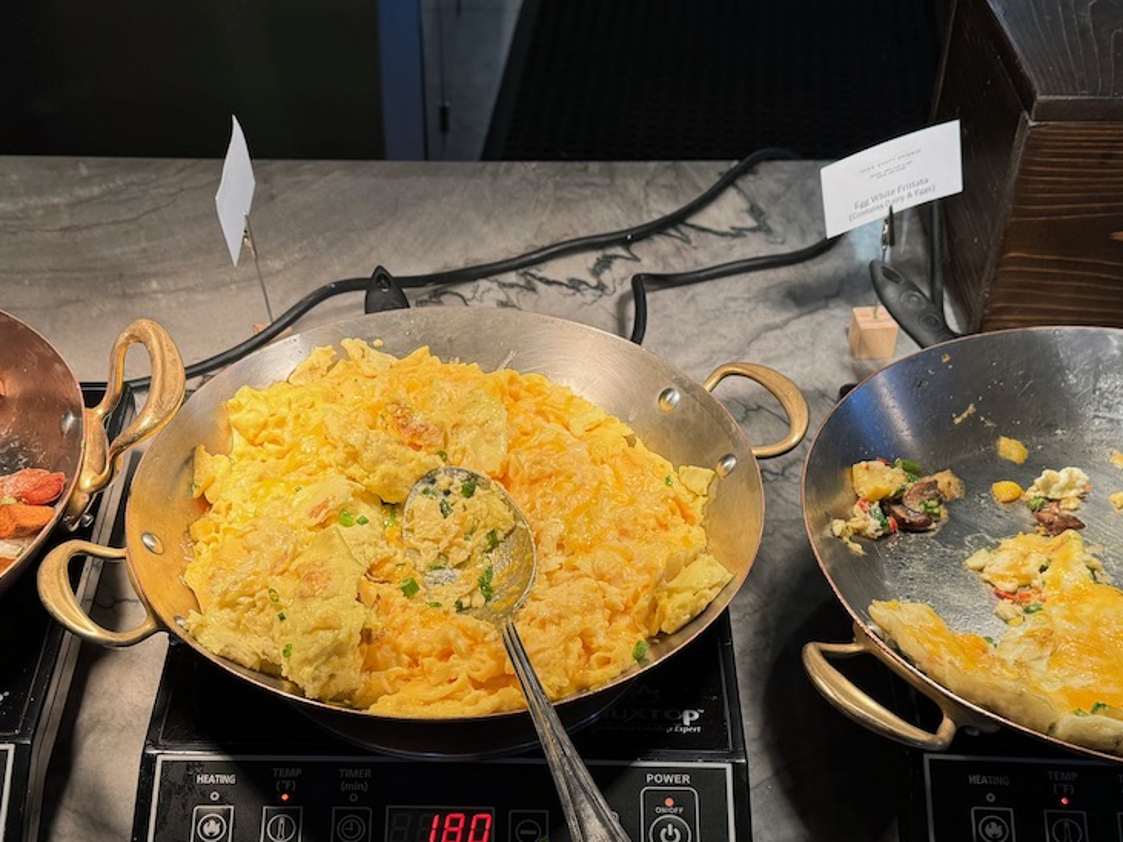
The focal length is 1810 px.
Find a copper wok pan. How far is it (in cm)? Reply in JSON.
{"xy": [486, 346], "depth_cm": 104.8}
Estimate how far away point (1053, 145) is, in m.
1.066
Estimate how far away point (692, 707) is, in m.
0.890
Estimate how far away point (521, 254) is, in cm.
128.1
